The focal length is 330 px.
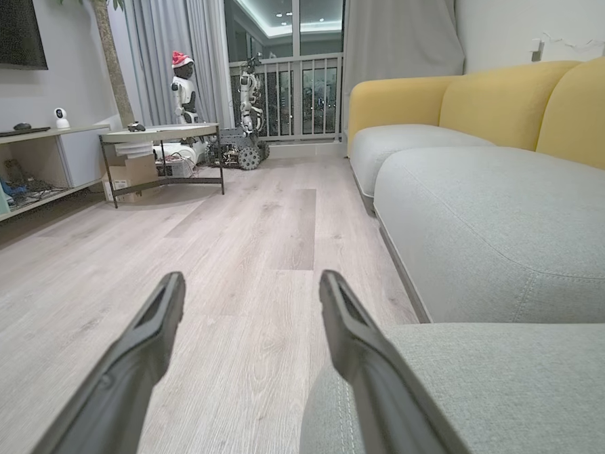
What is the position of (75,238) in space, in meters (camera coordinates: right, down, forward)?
(-1.171, 0.064, 1.592)

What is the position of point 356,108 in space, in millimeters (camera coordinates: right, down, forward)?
(410, -931, 2750)

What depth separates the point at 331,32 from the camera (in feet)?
11.92

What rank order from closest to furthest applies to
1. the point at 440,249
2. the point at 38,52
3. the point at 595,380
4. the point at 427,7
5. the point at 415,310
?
1. the point at 595,380
2. the point at 440,249
3. the point at 415,310
4. the point at 38,52
5. the point at 427,7

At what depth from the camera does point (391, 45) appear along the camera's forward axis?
324.7 cm

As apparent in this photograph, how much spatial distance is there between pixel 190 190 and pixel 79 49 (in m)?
1.44

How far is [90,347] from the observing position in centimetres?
83.7

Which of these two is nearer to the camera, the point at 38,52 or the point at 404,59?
the point at 38,52

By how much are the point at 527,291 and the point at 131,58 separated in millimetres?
3767

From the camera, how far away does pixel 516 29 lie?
2287 mm

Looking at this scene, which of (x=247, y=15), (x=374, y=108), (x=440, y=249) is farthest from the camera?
(x=247, y=15)

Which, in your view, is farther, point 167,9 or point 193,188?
point 167,9

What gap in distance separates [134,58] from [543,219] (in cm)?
370.8

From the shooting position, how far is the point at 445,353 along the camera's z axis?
1.130ft

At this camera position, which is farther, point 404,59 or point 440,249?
point 404,59

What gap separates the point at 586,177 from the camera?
922 millimetres

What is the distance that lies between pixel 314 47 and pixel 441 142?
2639 millimetres

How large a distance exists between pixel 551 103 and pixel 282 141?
9.321ft

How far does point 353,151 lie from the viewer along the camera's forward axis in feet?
7.93

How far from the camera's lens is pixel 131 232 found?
165.3 cm

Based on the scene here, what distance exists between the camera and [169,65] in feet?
10.88

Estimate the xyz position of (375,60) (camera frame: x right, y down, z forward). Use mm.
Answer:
(676, -1563, 3315)

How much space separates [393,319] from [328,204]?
1.11 m
